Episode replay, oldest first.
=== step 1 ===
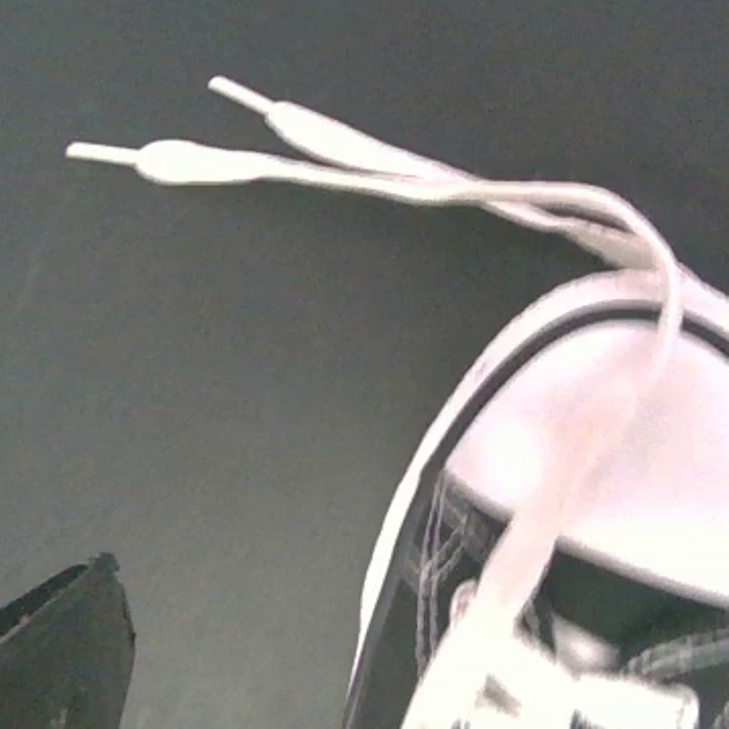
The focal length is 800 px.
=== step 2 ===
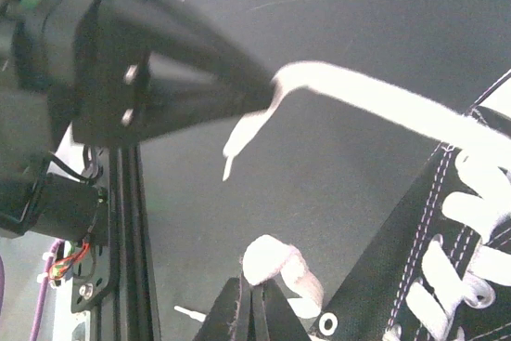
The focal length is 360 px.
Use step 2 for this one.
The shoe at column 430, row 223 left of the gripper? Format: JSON {"estimate": false}
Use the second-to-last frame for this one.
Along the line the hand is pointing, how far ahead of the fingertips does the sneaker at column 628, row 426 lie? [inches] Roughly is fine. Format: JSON {"estimate_in": 2}
